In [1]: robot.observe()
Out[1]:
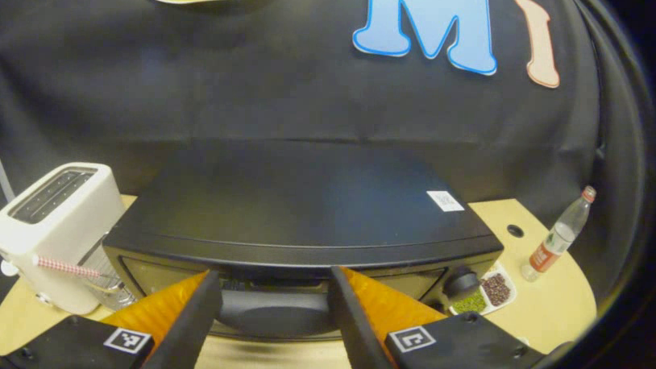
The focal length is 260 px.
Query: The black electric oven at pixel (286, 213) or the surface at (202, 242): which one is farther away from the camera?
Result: The black electric oven at pixel (286, 213) lies farther out.
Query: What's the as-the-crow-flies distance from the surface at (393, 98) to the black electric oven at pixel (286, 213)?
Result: Approximately 35.4 centimeters.
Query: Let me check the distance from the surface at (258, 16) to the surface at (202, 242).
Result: About 38.8 centimeters.
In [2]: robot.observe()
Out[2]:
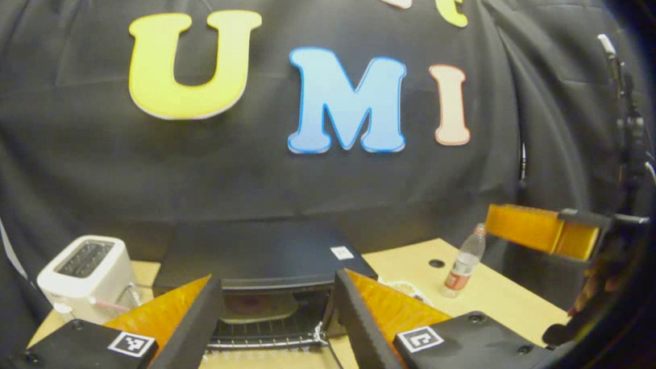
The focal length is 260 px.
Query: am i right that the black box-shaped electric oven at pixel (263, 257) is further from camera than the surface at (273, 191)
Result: no
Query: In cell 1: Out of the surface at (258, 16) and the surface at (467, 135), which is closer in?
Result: It looks like the surface at (258, 16) is nearer.
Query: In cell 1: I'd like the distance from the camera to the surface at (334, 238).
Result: I'd say 19.3 centimeters.
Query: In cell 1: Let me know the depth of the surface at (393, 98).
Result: 45.2 centimeters or so.
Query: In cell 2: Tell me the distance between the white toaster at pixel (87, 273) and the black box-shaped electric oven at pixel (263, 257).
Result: Around 32.5 centimeters.
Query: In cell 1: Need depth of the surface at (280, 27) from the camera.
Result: Close to 34.0 centimeters.
